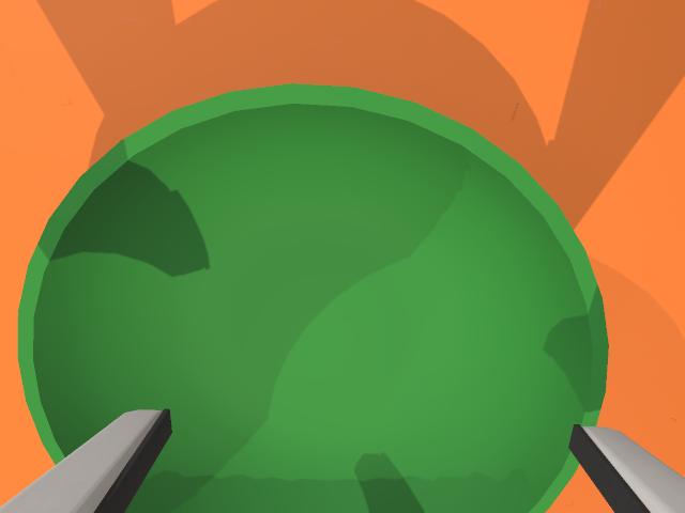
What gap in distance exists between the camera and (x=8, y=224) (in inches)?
4.08

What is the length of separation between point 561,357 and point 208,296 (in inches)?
3.31

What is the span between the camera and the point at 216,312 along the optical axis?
105 millimetres

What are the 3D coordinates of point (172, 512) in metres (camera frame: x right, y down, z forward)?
(-0.042, 0.063, 0.098)

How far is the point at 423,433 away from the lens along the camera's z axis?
109 millimetres

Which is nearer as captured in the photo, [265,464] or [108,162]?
[108,162]

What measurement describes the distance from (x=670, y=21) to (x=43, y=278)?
0.140 metres

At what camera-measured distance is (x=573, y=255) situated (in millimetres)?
71

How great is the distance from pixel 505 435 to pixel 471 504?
0.74 inches

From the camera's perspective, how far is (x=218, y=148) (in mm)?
77

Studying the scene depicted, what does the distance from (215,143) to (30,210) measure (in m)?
0.063

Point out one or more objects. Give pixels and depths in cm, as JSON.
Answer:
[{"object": "bowl", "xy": [318, 311], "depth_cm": 10.4}]

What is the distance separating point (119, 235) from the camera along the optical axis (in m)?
0.083

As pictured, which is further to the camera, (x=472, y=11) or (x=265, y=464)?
(x=265, y=464)

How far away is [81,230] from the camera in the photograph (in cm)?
7.5

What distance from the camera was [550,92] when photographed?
9.3 cm

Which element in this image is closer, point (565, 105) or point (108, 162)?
point (108, 162)

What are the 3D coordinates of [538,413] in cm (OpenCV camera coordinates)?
(4.4, 3.6, 9.0)
